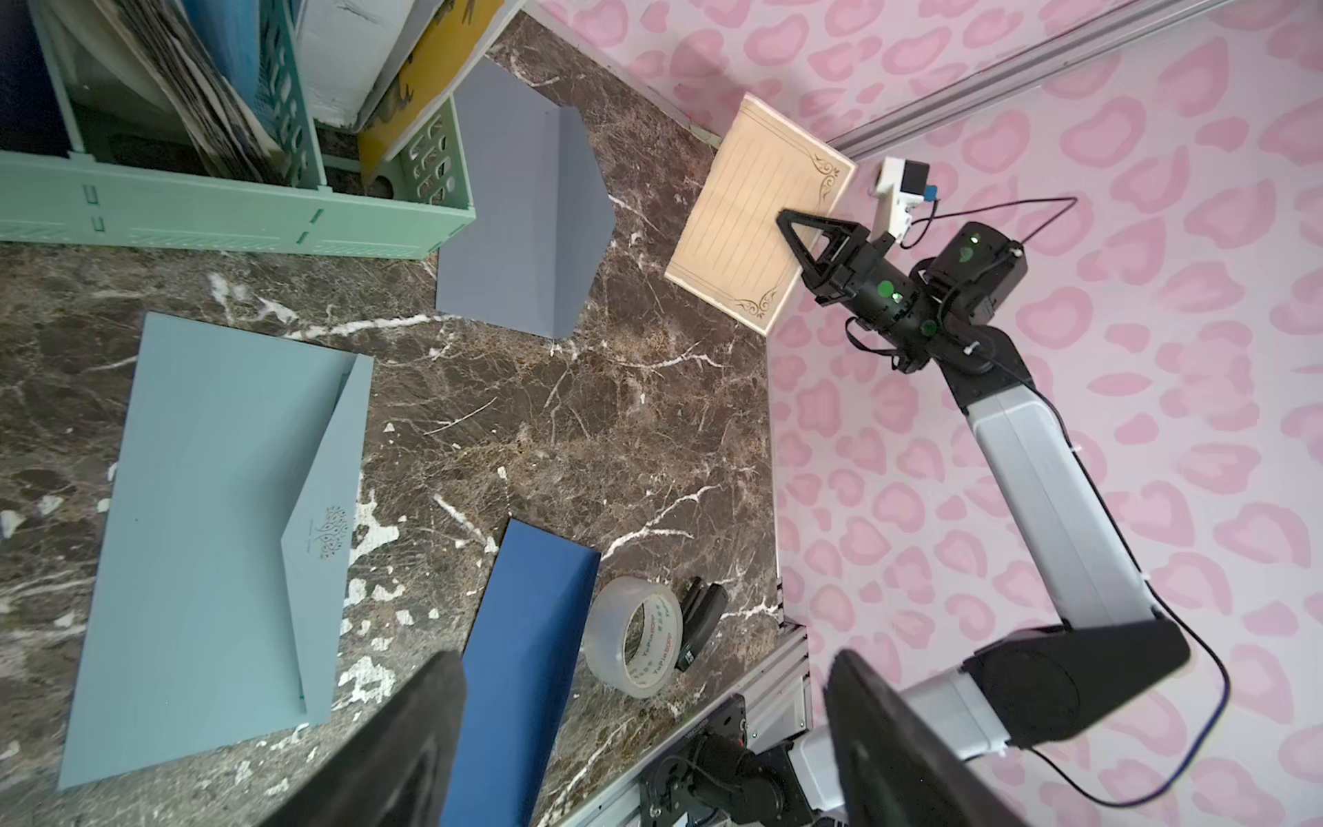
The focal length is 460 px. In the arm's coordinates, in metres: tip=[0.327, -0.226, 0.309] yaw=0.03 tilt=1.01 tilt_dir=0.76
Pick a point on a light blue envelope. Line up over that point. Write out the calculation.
Light blue envelope: pixel (218, 595)
Going straight down, the gripper lands at: (283, 545)
Offset right in the image ≈ -0.028 m
Offset up in the image ≈ -0.024 m
Image right, in the arm's axes = (cos(yaw), sin(yaw)) = (cos(0.03), sin(0.03)) = (1.000, 0.030)
Image up, in the arm's axes = (-sin(yaw), cos(yaw)) = (-0.030, 1.000)
Move = offset right × image right + offset up × image up = -0.028 × (1.000, 0.030) + (-0.024) × (-0.030, 1.000) = (-0.027, -0.025) m
Goal = tip + move = (0.327, -0.226) + (-0.027, -0.025) = (0.300, -0.251) m
Distance to move = √((-0.027)² + (-0.025)²) = 0.037 m
Lined up to begin with (within 0.02 m)? 0.037 ≥ 0.02, so no
